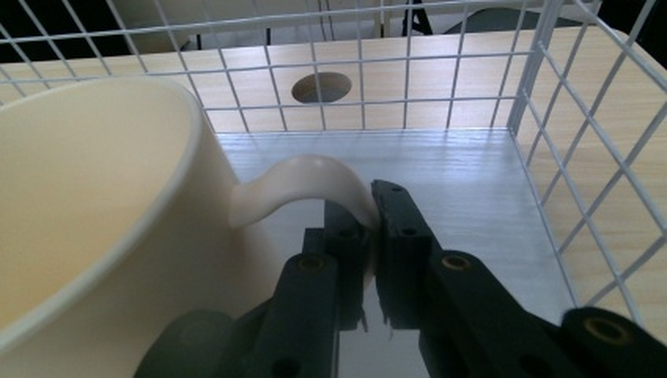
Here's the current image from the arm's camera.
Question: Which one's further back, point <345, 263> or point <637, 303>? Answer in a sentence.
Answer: My answer is point <637, 303>.

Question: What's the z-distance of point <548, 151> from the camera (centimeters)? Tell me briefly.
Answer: Roughly 20.1 centimetres from the viewpoint.

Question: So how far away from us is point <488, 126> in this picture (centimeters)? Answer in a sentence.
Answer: It's roughly 21.7 centimetres from the lens.

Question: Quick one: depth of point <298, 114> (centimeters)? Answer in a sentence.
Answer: It's 25.4 centimetres away.

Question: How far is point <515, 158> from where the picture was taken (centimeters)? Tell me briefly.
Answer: 18.7 centimetres or so.

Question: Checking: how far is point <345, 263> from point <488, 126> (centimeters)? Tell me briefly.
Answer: About 17.9 centimetres apart.

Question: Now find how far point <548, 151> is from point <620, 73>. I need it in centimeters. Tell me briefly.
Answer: About 12.1 centimetres.

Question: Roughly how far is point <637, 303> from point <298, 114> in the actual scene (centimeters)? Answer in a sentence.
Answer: My estimate is 21.6 centimetres.

